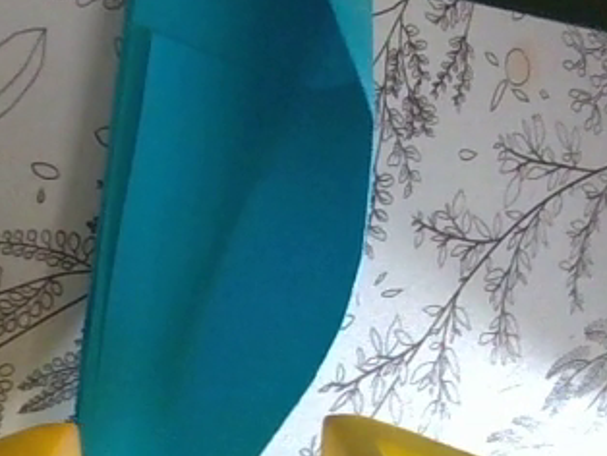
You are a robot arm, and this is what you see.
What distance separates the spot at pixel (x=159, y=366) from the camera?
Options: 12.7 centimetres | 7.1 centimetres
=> 12.7 centimetres
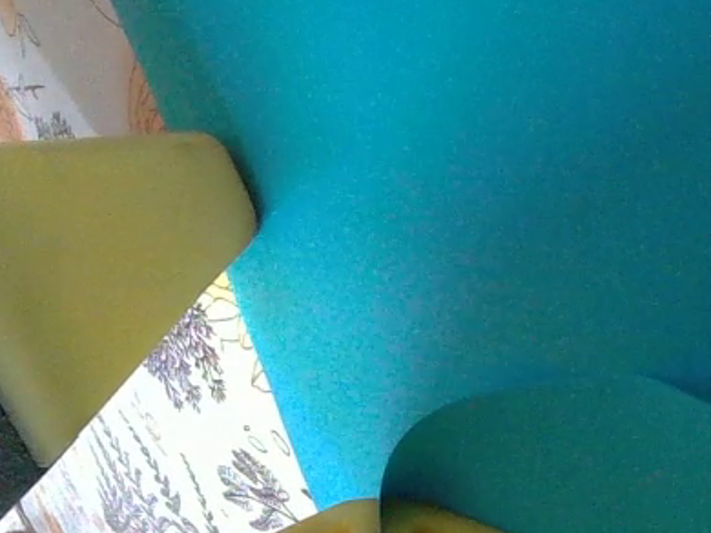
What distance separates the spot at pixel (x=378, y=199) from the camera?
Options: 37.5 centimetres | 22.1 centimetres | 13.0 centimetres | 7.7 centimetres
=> 7.7 centimetres
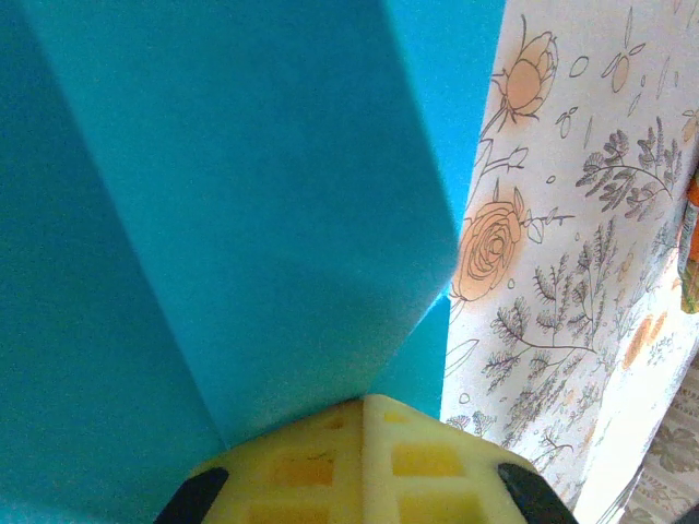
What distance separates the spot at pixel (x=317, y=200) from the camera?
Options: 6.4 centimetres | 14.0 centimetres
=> 6.4 centimetres
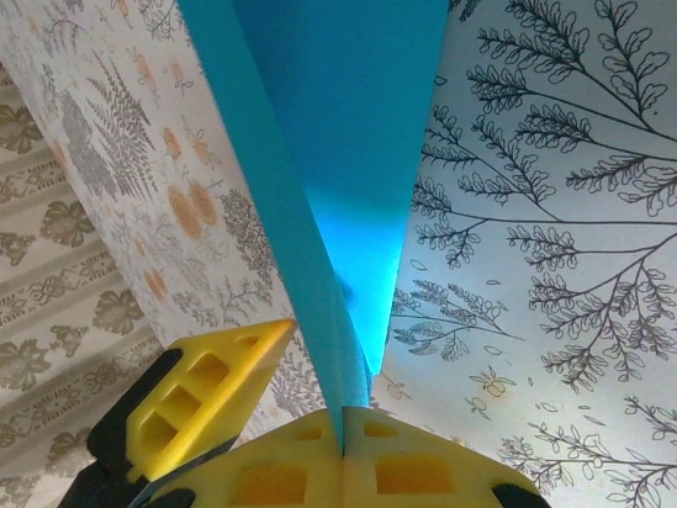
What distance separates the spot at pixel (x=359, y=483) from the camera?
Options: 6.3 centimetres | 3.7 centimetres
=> 6.3 centimetres
